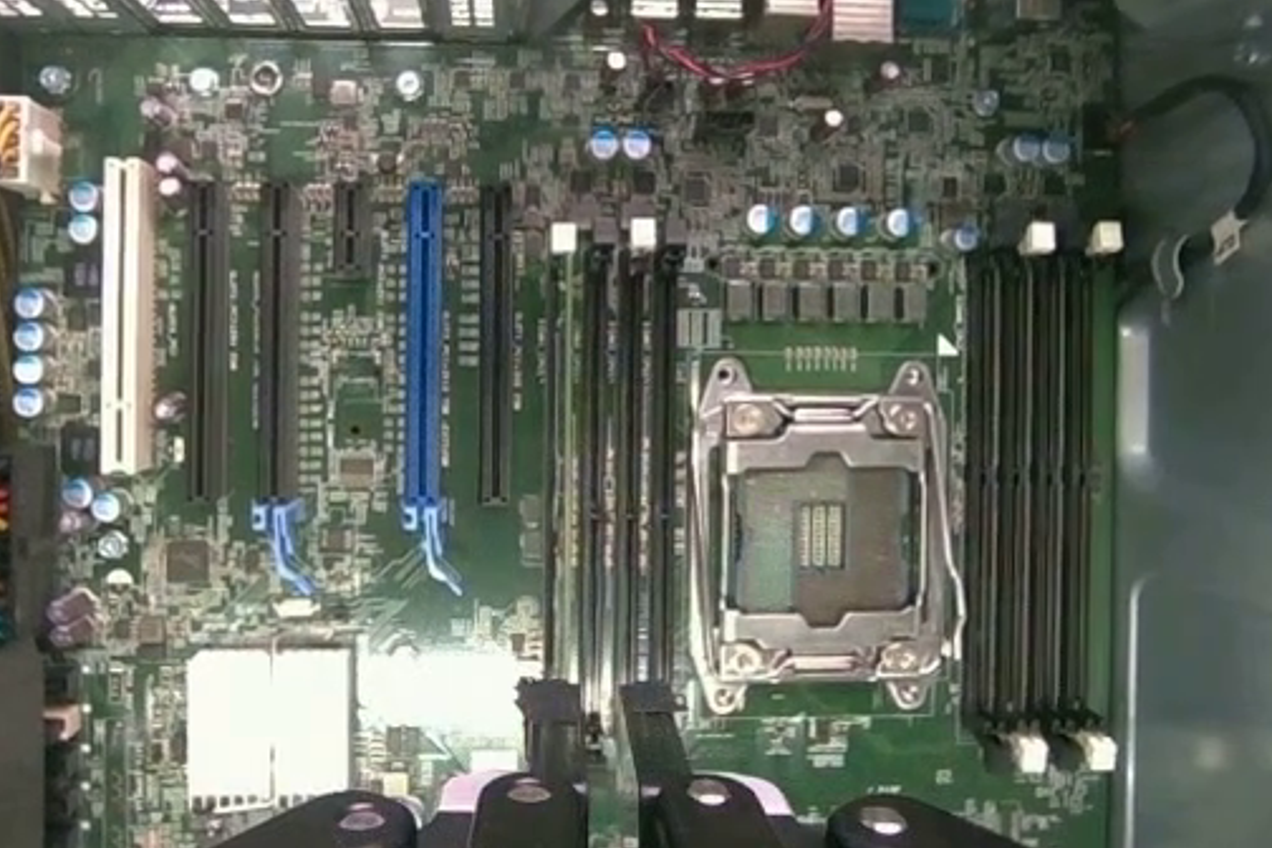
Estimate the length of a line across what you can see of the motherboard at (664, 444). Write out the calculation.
Actual size ≈ 30.7 cm
Edge pixels: (60, 458), (1110, 434)
Apparent size = √((1110 − 60)² + (458 − 434)²) = 1050 px
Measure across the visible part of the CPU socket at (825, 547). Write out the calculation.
Actual size ≈ 8.3 cm
Edge pixels: (825, 394), (825, 680)
Apparent size = 680 − 394 = 286 px
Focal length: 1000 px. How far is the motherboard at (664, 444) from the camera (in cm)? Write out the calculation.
Depth = focal length × actual size / apparent size = 1000 × 30.7 / 1050 = 29.2 cm
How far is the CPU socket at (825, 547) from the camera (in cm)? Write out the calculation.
Depth = focal length × actual size / apparent size = 1000 × 8.3 / 286 = 29.0 cm
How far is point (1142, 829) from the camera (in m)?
0.289
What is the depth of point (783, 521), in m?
0.290
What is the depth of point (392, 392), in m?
0.287
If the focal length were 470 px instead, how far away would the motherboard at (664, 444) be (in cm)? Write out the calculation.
Depth = focal length × actual size / apparent size = 470 × 30.7 / 1050 = 13.7 cm
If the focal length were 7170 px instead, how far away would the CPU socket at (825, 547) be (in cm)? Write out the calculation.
Depth = focal length × actual size / apparent size = 7170 × 8.3 / 286 = 208.1 cm
